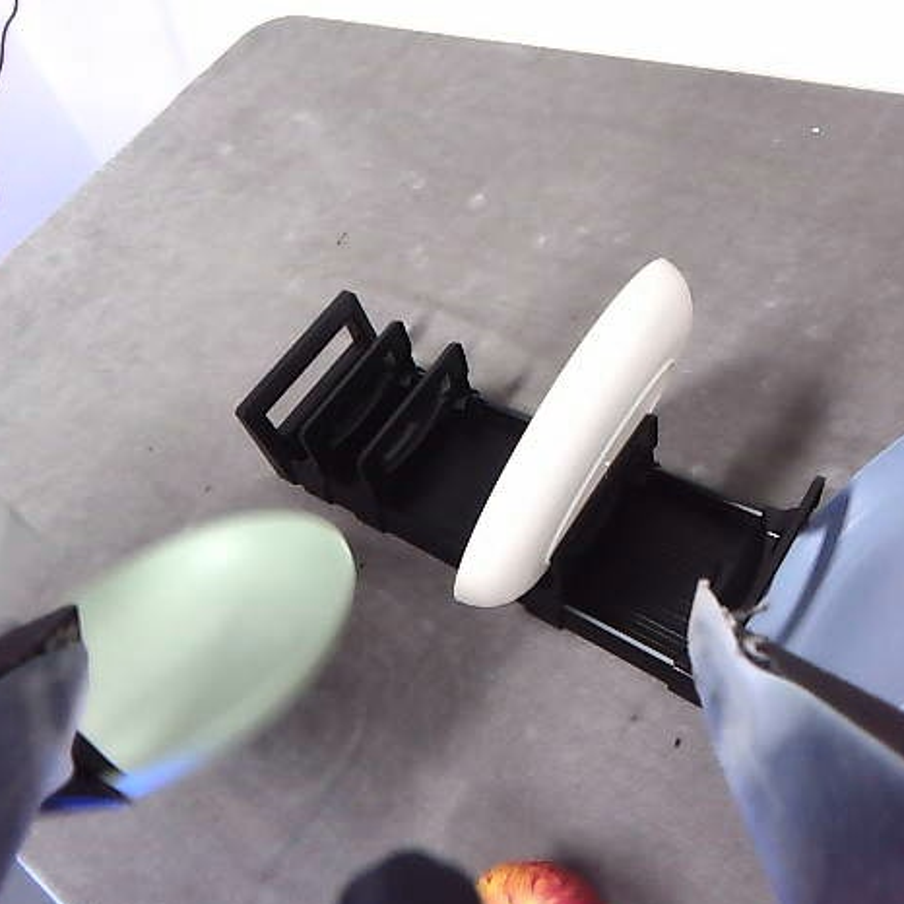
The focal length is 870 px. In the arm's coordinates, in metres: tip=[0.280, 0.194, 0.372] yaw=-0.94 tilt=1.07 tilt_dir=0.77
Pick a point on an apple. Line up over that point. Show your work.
Apple: pixel (540, 893)
Spot straight below the gripper: below the image
Error right in the image ≈ -0.005 m
Error up in the image ≈ 0.029 m
Image right, in the arm's axes = (cos(yaw), sin(yaw)) = (cos(-0.94), sin(-0.94)) = (0.590, -0.808)
Image up, in the arm's axes = (-sin(yaw), cos(yaw)) = (0.808, 0.590)
Move = error right × image right + error up × image up = -0.005 × (0.590, -0.808) + 0.029 × (0.808, 0.590) = (0.020, 0.021) m
New position = tip + move = (0.280, 0.194) + (0.020, 0.021) = (0.300, 0.215) m
Distance to move = √(0.020² + 0.021²) = 0.029 m
Lined up to begin with (within 0.02 m)? 0.029 ≥ 0.02, so no
